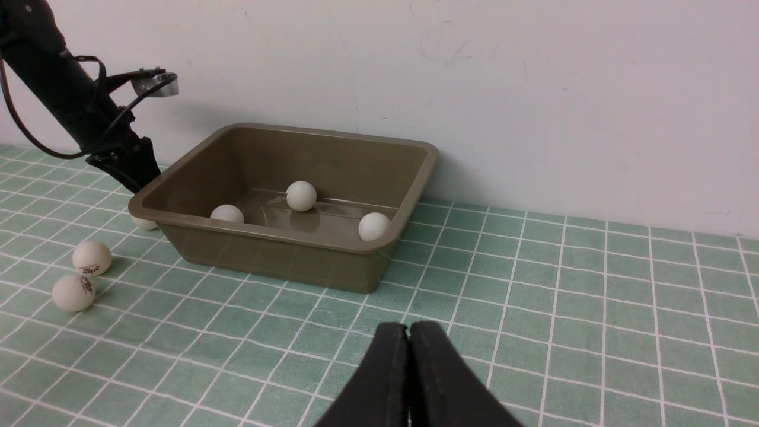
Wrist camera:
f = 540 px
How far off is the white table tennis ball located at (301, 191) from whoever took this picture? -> About 0.707 m.
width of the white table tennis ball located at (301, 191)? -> That'd be about 0.039 m.
